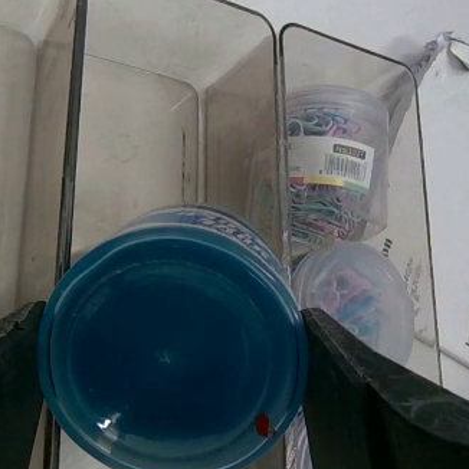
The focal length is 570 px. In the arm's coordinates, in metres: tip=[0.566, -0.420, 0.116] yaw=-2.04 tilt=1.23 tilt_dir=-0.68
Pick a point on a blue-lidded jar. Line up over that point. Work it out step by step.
Blue-lidded jar: at (171, 337)
Spot straight below the gripper: (173, 319)
Offset right in the picture ≈ -0.008 m
Offset up in the picture ≈ -0.008 m
Picture right, in the arm's axes = (cos(yaw), sin(yaw)) = (cos(-2.04), sin(-2.04)) = (-0.452, -0.892)
Picture up, in the arm's axes = (-sin(yaw), cos(yaw)) = (0.892, -0.452)
Move = offset right · picture right + offset up · picture up = -0.008 · (-0.452, -0.892) + (-0.008) · (0.892, -0.452) = (-0.004, 0.011) m
Goal = tip + move = (0.566, -0.420) + (-0.004, 0.011) = (0.562, -0.409) m
Distance to move = √((-0.004)² + 0.011²) = 0.012 m
Already lined up (within 0.02 m)? 0.012 < 0.02, so yes
